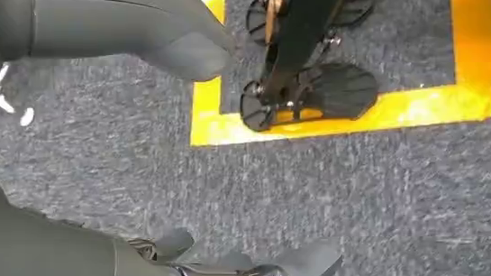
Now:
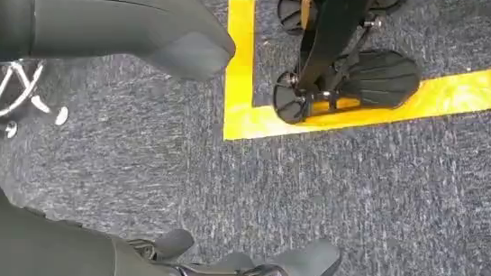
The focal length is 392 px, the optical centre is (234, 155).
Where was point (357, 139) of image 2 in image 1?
[318, 148]
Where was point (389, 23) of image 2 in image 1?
[351, 39]
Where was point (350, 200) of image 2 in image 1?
[310, 207]
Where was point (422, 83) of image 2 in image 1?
[379, 97]
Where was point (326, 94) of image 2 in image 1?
[290, 104]
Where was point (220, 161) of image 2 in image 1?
[186, 167]
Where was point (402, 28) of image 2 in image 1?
[362, 44]
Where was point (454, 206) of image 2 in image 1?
[406, 213]
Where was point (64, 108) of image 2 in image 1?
[30, 109]
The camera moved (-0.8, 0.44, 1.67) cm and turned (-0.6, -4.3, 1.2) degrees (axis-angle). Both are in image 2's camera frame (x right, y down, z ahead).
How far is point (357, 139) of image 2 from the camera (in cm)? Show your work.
In image 1: (318, 148)
Lens distortion: small
With the camera's turn undone = (318, 148) rotated by (0.6, 4.3, -1.2) degrees = (349, 142)
Shift in x = 349 - 357 = -8 px, too small to triangulate
Estimated depth ≈ 64.6 cm
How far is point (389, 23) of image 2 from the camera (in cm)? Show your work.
In image 1: (351, 39)
Lens distortion: small
With the camera's turn undone = (351, 39) rotated by (0.6, 4.3, -1.2) degrees = (382, 29)
Shift in x = 382 - 389 = -7 px, too small to triangulate
Estimated depth ≈ 66.7 cm
